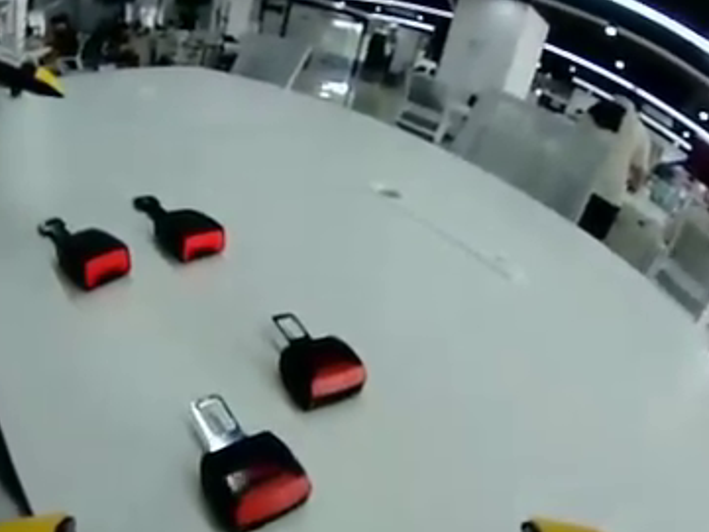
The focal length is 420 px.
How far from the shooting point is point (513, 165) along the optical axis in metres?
1.182

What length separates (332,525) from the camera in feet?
0.658

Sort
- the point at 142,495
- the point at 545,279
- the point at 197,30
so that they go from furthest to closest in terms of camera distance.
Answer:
the point at 197,30, the point at 545,279, the point at 142,495

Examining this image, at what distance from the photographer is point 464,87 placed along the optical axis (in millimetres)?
4808

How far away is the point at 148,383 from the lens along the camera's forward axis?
9.53 inches

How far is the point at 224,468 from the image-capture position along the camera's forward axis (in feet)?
0.606

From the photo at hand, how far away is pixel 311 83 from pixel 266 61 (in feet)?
12.283

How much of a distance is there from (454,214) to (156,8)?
18.496ft

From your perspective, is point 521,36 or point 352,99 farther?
point 352,99

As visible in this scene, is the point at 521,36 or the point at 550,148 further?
the point at 521,36

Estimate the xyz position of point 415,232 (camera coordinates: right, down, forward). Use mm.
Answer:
(87, -49, 585)

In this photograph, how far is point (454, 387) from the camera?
1.091 ft

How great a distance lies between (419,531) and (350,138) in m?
0.920

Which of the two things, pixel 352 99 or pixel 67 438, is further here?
pixel 352 99

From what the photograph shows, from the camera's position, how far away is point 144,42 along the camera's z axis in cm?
438.0

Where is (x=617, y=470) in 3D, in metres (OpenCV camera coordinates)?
(0.267, 0.175, 0.307)

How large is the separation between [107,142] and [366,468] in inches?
27.07

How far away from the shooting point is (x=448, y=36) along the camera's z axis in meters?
4.774

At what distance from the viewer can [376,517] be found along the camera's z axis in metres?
0.213

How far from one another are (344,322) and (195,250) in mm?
154

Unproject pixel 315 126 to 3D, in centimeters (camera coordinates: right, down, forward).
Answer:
(-8.9, -36.1, 102.6)

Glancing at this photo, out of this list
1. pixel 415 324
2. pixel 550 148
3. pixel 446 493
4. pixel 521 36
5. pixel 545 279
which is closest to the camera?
pixel 446 493

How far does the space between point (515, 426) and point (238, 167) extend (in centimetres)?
52.7
